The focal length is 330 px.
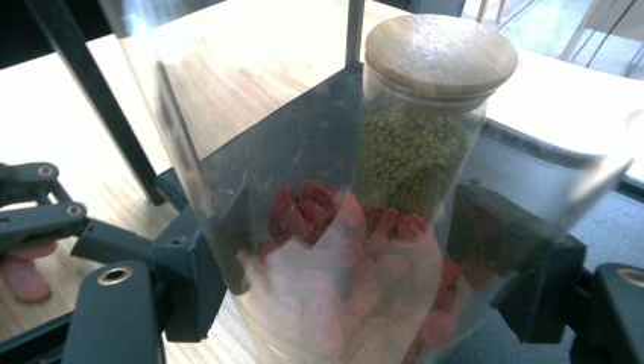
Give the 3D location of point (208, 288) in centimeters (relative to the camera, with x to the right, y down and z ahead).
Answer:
(-2.6, 2.5, 7.6)

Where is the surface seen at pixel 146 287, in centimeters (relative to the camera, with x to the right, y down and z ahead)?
(-3.2, 1.9, 6.0)

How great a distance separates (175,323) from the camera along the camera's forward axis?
73mm

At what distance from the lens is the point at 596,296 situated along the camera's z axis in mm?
62

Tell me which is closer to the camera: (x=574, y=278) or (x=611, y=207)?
(x=574, y=278)

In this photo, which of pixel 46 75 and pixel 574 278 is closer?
pixel 574 278

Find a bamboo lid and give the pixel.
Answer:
(441, 52)

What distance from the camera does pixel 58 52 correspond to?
137mm

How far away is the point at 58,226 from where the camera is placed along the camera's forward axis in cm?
14.3

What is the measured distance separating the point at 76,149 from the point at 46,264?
0.10 m

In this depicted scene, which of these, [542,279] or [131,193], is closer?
[542,279]

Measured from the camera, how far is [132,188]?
0.22 m

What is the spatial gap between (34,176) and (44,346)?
12.3 cm

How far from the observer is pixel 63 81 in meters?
0.31

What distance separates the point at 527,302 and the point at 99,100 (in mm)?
181

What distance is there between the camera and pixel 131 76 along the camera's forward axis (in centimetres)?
31.2

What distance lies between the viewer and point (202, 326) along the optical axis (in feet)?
0.24
